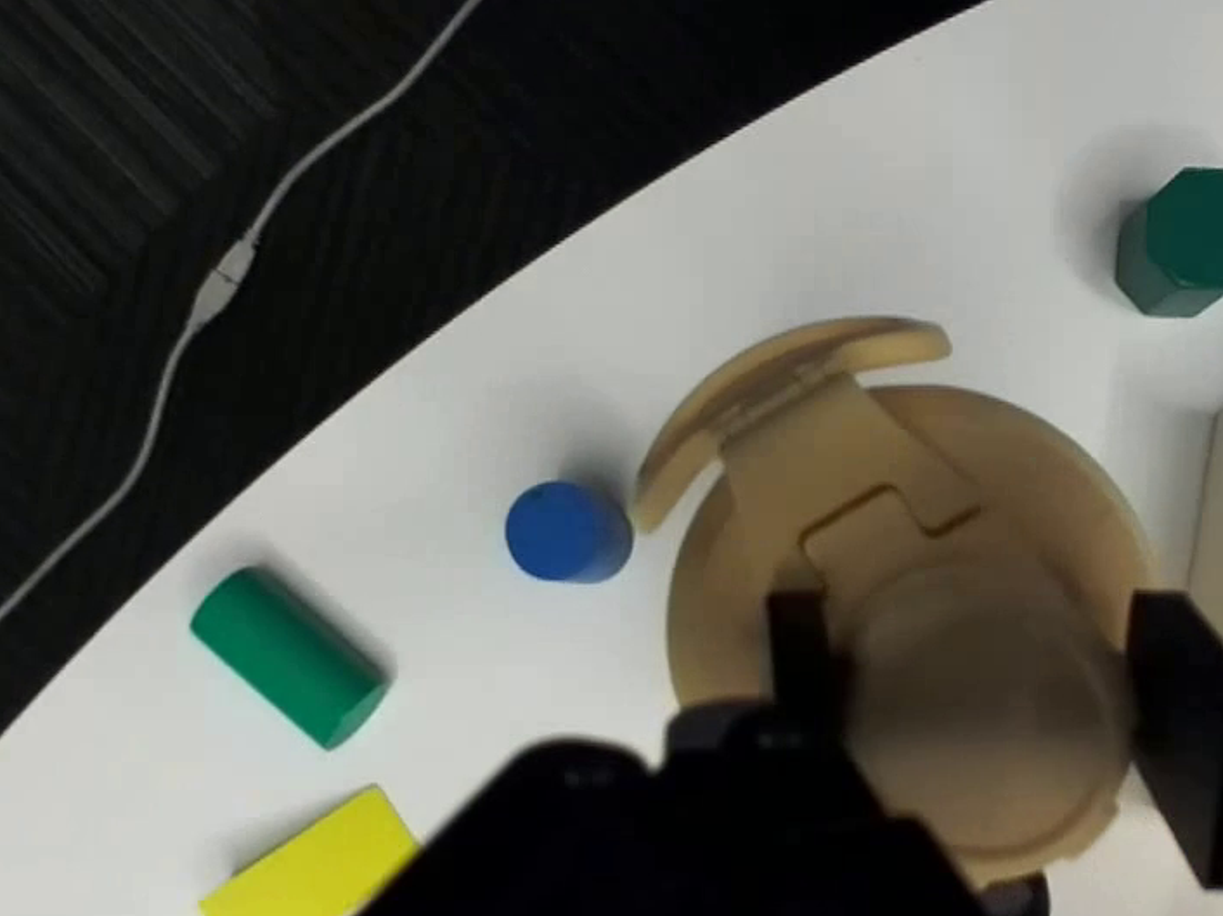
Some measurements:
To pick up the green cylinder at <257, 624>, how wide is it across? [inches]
about 1.2 inches

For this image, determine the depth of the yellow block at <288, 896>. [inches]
about 16.4 inches

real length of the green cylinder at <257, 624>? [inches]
about 2.6 inches

